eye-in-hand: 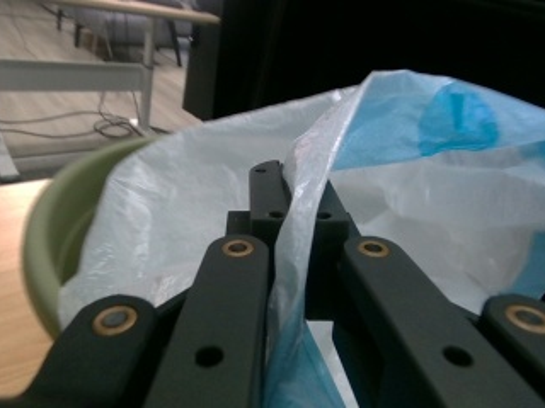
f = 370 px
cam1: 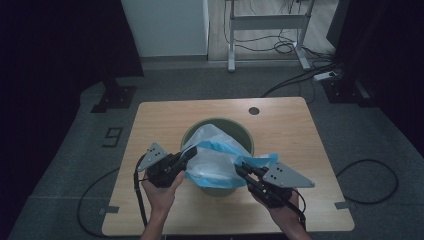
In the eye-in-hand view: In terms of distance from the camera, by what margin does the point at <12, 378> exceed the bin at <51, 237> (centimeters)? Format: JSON {"value_cm": 12.5}
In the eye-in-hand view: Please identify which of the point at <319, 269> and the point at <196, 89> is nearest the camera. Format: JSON {"value": "point at <319, 269>"}
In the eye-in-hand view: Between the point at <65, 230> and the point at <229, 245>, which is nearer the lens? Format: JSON {"value": "point at <229, 245>"}
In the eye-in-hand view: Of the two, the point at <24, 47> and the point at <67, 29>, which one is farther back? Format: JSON {"value": "point at <67, 29>"}
